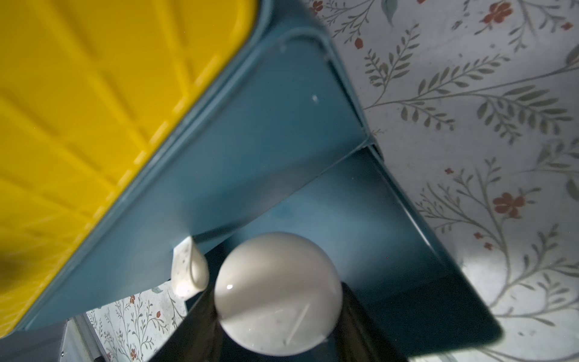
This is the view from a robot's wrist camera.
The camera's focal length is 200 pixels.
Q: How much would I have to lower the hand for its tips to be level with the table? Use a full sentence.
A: The fingertips are 87 mm off the table.
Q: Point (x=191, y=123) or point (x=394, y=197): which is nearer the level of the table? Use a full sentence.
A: The one that's lower is point (x=394, y=197).
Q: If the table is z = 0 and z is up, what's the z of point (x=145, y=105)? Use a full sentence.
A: Point (x=145, y=105) is 158 mm above the table.
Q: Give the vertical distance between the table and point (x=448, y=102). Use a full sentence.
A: Relative to the table, the height of point (x=448, y=102) is 0 mm.
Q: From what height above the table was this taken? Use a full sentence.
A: The lens's height over the table is 172 mm.
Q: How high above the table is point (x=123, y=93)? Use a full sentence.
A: Measured up from the table, point (x=123, y=93) is at 161 mm.
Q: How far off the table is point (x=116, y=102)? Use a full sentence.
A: Point (x=116, y=102) is 161 mm above the table.
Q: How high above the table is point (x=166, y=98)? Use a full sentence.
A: Point (x=166, y=98) is 156 mm above the table.
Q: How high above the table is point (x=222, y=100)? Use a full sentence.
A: Measured up from the table, point (x=222, y=100) is at 149 mm.
